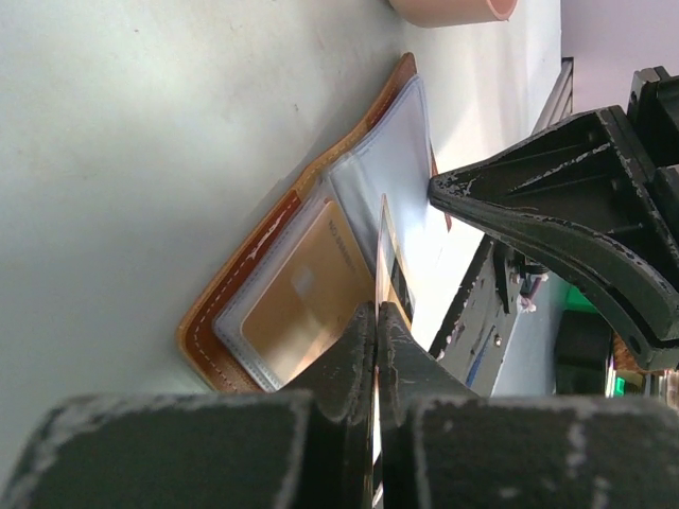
Give me the depth of the point at [164, 152].
A) 6.8 cm
B) 11.0 cm
Answer:
B) 11.0 cm
What depth does the camera see the point at [505, 218] at?
A) 29.9 cm
B) 11.4 cm
C) 18.5 cm
Answer:
C) 18.5 cm
What distance separates the point at [632, 334] from the camera?
A) 15.8 cm
B) 10.3 cm
Answer:
A) 15.8 cm
I'm wondering how far the point at [439, 298] is from the point at [632, 334].
A) 7.8 cm
B) 18.7 cm
C) 12.0 cm
D) 5.0 cm
Answer:
C) 12.0 cm
